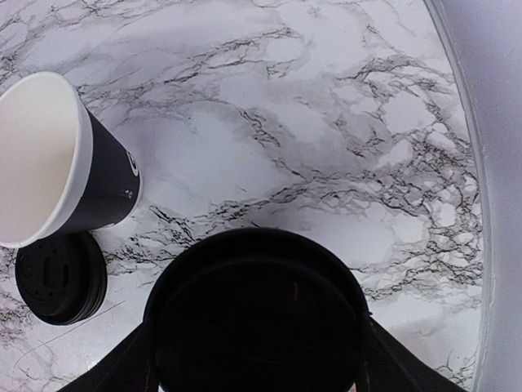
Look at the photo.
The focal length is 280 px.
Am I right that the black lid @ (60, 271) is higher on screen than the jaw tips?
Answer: Yes.
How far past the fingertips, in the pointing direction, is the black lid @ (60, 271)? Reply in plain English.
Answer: The forward distance from the fingertips along the gripper's axis to the black lid @ (60, 271) is 0.069 meters.
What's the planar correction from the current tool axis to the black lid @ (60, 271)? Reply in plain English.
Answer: The sideways and vertical offset from the gripper's axis to the black lid @ (60, 271) is 0.147 meters left and 0.041 meters down.
